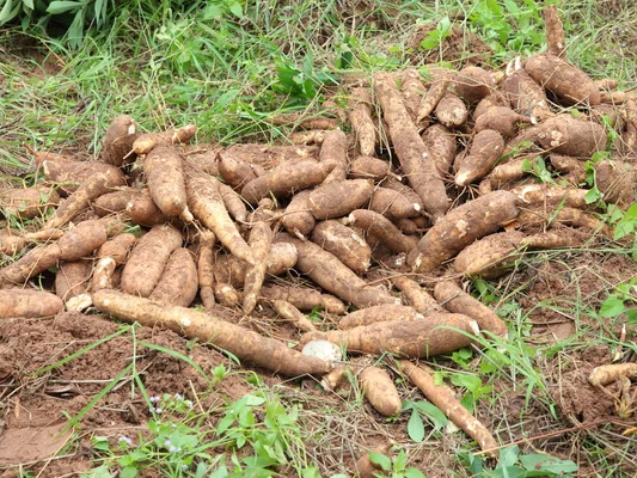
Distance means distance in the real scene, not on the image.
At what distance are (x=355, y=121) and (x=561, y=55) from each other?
116 cm

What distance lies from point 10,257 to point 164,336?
37.1 inches

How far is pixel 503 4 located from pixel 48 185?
3.13 m

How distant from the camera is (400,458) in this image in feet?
7.66

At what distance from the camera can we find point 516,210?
3.39m

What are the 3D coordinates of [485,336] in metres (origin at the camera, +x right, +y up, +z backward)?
(0.63, -0.36, -2.95)

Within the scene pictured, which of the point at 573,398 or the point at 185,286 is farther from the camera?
the point at 185,286

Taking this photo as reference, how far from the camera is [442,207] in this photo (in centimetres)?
352

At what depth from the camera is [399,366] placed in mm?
2882

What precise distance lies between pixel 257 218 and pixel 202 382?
39.0 inches

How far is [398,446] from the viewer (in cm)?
253

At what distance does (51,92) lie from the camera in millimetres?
4796

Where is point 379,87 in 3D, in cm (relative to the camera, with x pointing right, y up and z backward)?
(31, 78, -407)

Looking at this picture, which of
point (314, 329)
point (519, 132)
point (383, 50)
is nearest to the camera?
point (314, 329)

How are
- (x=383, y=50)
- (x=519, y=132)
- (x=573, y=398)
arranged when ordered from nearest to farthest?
1. (x=573, y=398)
2. (x=519, y=132)
3. (x=383, y=50)

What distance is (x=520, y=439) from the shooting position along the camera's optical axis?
2.56 metres

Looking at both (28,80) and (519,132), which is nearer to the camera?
(519,132)

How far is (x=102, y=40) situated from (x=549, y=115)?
3.02 meters

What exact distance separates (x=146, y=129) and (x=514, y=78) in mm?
1970

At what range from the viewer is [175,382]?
8.63ft

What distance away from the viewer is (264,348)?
2.82 m

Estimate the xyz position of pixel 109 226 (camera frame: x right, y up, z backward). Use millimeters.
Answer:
(-883, 53, -3356)

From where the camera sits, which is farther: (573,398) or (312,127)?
(312,127)
